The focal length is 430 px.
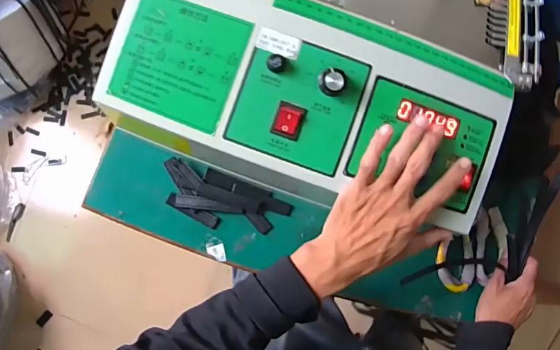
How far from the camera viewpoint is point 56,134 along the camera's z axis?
1162 millimetres

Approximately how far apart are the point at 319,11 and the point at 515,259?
38.3 cm

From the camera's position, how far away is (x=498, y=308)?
464mm

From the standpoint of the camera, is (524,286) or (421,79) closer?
(421,79)

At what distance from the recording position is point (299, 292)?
1.246 ft

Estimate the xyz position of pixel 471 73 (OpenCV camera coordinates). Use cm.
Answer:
(19.1, -9.2, 38.1)

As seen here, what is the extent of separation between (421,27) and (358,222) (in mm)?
746

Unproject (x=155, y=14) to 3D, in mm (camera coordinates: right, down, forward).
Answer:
(-119, -151, 372)

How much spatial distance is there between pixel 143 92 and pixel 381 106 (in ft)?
0.739

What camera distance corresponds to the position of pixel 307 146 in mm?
392

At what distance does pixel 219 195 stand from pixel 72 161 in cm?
84.0

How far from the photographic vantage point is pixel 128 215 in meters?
0.490

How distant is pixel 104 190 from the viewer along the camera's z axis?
0.492 m

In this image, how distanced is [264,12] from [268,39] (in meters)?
0.026

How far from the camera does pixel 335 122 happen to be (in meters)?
0.387

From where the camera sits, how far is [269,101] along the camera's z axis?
1.254 ft

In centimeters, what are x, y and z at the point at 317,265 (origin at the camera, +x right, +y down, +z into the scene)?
(3.5, 8.3, 38.1)

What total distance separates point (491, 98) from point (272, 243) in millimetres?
296

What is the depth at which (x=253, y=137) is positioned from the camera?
38.8 centimetres
